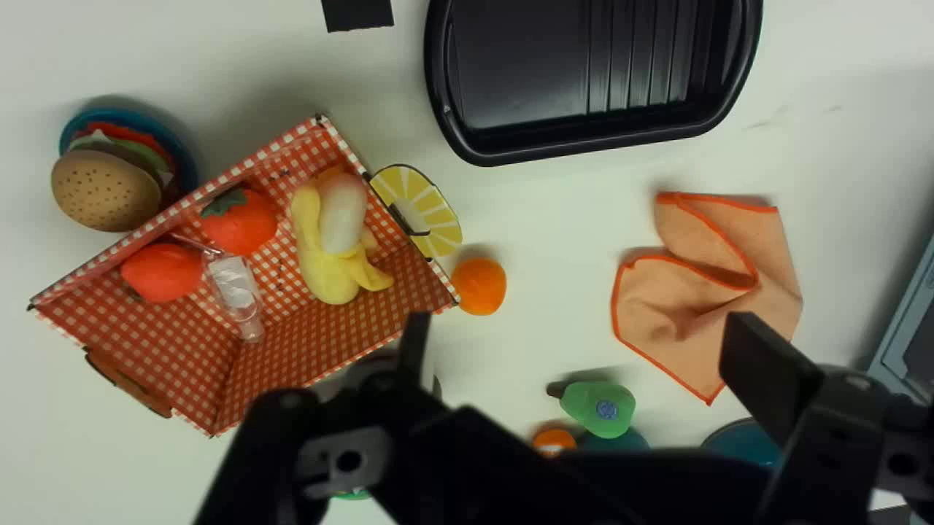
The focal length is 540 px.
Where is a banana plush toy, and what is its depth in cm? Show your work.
Position in the image: (329, 201)
Edges: (297, 248), (364, 228)
Size in pixels = √((364 - 297)² + (248 - 228)²) = 70 px
Real size ≈ 5.5 cm
Depth = focal length × real size / size in pixels = 540 × 5.5 / 70 = 42.4 cm
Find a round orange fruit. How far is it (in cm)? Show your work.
Position in the image: (478, 278)
Edges: (471, 259), (491, 313)
Size in pixels = √((491 - 471)² + (313 - 259)²) = 58 px
Real size ≈ 5.4 cm
Depth = focal length × real size / size in pixels = 540 × 5.4 / 58 = 50.3 cm
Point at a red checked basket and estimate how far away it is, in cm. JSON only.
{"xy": [166, 348], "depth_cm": 45.9}
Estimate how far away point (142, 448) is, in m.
0.607
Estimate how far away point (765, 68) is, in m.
0.453
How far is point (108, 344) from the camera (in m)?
0.420
